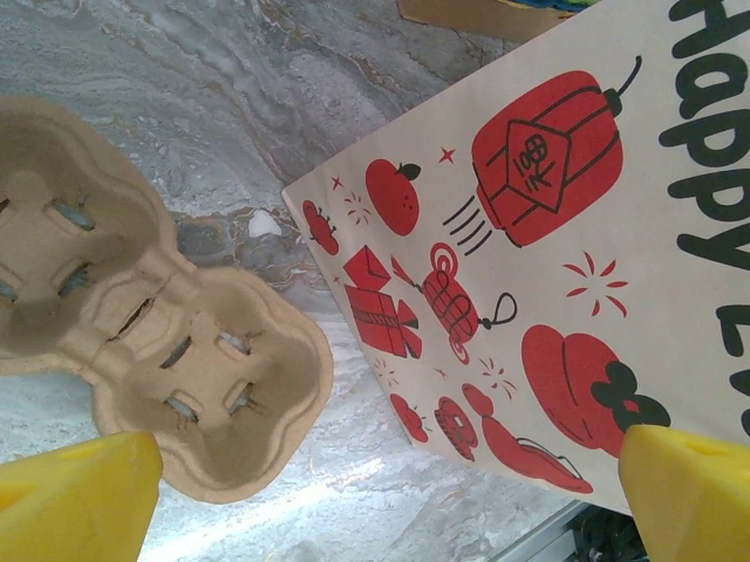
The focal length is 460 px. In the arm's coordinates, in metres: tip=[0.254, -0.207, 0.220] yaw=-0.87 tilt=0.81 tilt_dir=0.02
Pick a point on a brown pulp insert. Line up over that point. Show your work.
Brown pulp insert: pixel (196, 357)
Spot straight below the gripper: (192, 390)
Error right in the picture ≈ 0.001 m
Error up in the picture ≈ 0.018 m
Picture right, in the arm's axes = (cos(yaw), sin(yaw)) = (cos(-0.87), sin(-0.87)) = (0.645, -0.764)
Picture up, in the arm's axes = (-sin(yaw), cos(yaw)) = (0.764, 0.645)
Move = error right × picture right + error up × picture up = 0.001 × (0.645, -0.764) + 0.018 × (0.764, 0.645) = (0.014, 0.011) m
Goal = tip + move = (0.254, -0.207) + (0.014, 0.011) = (0.268, -0.196) m
Distance to move = √(0.014² + 0.011²) = 0.018 m
Lined up already (within 0.02 m)? 0.018 < 0.02, so yes
